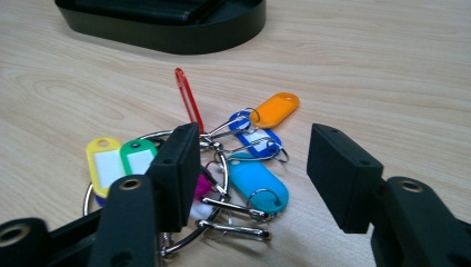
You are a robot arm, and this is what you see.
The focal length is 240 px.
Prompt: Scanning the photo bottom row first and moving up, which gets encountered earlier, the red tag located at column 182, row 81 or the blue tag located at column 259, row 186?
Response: the blue tag

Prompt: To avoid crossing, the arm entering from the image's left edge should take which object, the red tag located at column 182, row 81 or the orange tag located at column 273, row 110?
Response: the red tag

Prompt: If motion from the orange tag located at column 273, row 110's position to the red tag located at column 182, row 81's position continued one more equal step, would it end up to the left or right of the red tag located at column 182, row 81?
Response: left

